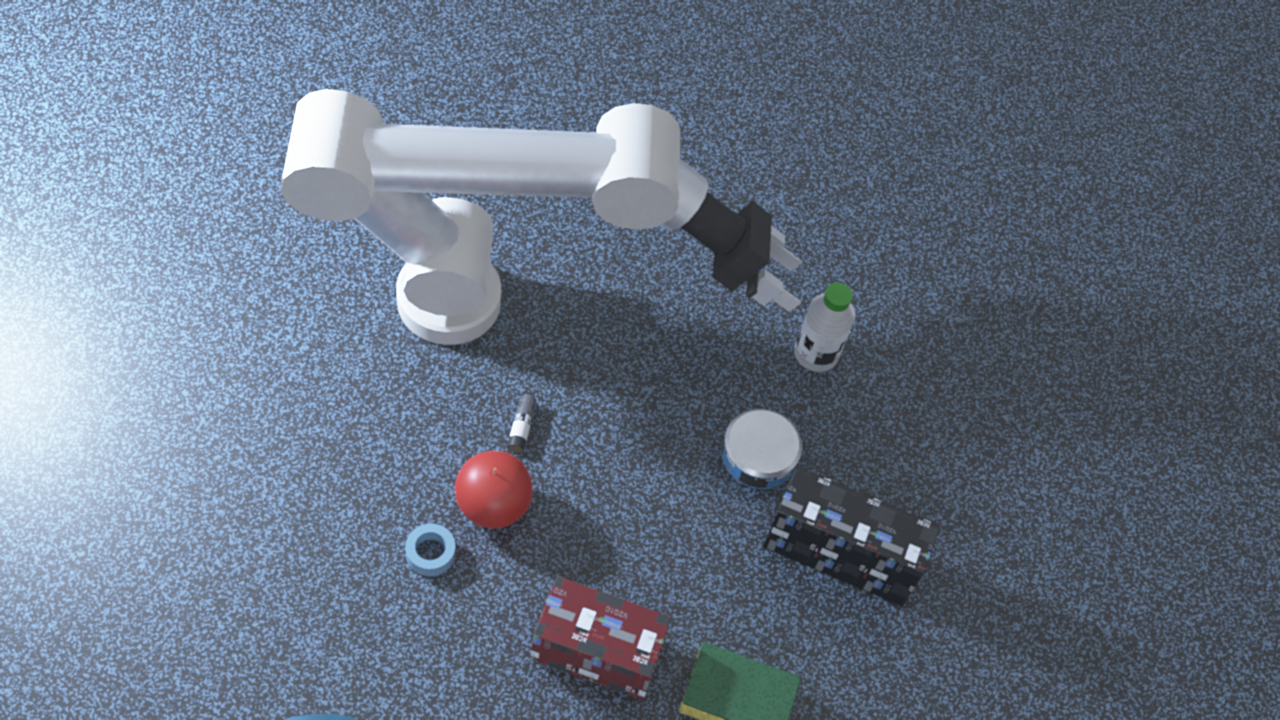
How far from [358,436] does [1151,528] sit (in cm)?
88.0

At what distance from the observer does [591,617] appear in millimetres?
1517

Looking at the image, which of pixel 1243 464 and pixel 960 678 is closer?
pixel 960 678

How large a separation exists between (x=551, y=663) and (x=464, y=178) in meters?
0.50

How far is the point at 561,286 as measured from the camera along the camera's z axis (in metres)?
1.80

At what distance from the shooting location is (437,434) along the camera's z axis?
5.512 ft

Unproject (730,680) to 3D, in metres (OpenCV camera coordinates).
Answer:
(0.090, 0.320, 1.537)

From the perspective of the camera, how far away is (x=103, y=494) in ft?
5.26

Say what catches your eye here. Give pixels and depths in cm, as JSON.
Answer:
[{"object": "box", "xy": [599, 637], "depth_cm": 150.7}]

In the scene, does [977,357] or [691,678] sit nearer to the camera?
[691,678]

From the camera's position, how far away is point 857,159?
194.1 centimetres

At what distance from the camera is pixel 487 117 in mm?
1915

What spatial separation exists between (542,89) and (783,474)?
24.10 inches

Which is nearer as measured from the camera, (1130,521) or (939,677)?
(939,677)

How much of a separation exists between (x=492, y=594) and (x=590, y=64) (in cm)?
73.7

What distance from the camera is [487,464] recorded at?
5.203ft

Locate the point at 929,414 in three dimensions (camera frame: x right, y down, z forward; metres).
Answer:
(0.330, 0.062, 1.758)

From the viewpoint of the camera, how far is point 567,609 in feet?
4.98
